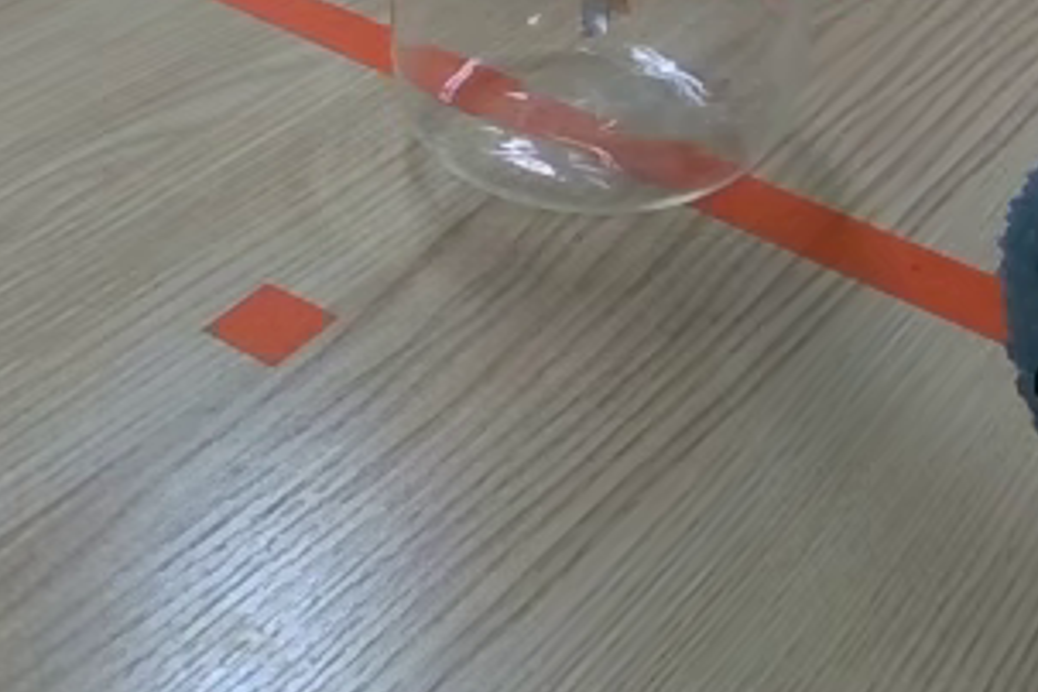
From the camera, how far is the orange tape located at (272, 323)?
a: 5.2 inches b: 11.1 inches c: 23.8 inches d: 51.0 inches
b
